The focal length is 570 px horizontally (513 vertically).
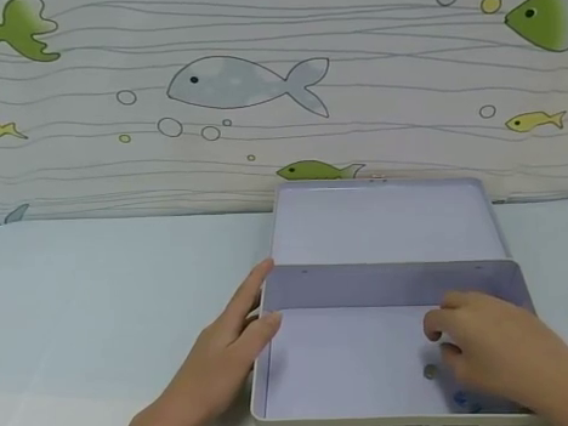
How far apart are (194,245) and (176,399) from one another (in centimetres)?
29.5

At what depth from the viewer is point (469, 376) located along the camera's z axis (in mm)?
423

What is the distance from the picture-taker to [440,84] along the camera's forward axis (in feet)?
1.977

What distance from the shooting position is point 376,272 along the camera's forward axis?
554 millimetres

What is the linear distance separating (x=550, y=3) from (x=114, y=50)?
41.3 centimetres

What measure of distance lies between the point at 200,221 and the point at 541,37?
44.7 centimetres

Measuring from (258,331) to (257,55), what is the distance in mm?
308

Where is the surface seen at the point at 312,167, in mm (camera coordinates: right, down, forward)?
(34, -59, 685)

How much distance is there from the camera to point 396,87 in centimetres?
60.8

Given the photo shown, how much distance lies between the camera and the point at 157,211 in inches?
28.93

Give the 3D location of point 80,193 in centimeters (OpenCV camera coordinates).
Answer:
(-24.4, -2.5, 70.7)

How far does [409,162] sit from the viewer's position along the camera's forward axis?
2.203 feet

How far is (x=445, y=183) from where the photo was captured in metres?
0.682

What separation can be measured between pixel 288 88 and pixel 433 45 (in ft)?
0.502

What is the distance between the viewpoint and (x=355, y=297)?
0.555 meters

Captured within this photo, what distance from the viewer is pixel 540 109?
2.024 feet

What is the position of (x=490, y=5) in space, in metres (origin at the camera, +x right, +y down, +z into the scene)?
(0.192, -0.214, 0.541)
